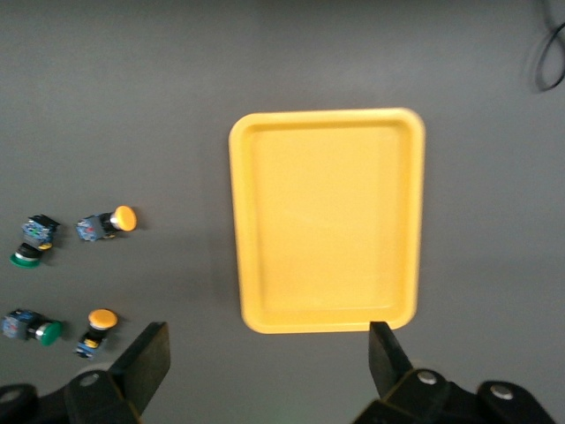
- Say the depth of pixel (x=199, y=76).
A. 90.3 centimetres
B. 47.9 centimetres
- B. 47.9 centimetres
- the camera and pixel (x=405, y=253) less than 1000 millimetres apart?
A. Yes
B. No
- A. Yes
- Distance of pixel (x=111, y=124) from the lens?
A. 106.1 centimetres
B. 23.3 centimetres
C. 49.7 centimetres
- C. 49.7 centimetres
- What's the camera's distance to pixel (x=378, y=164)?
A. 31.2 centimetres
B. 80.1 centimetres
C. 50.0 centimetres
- C. 50.0 centimetres
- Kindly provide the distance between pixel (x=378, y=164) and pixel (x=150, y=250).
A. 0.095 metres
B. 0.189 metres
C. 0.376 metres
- C. 0.376 metres
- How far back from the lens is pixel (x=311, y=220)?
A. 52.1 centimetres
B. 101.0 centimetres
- A. 52.1 centimetres
